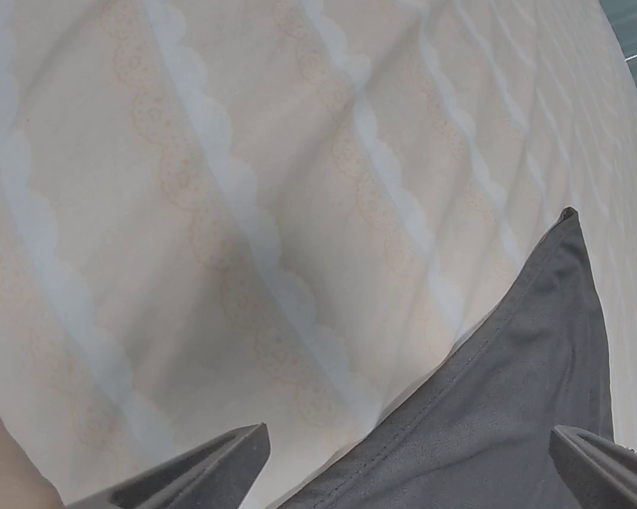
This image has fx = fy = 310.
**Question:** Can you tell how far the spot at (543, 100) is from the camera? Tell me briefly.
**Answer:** Somewhere near 0.239m.

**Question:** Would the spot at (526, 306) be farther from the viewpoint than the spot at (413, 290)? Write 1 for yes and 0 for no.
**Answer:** 1

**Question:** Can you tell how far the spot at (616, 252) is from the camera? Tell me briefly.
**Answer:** I'd estimate 0.291m.

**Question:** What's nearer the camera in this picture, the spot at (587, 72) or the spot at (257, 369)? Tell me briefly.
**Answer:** The spot at (257, 369) is closest.

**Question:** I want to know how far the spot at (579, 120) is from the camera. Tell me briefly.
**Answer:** It's about 0.277m away.

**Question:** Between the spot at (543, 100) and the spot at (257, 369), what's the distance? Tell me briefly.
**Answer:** About 0.341m apart.

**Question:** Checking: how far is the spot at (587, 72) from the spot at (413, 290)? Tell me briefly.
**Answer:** Somewhere around 0.513m.

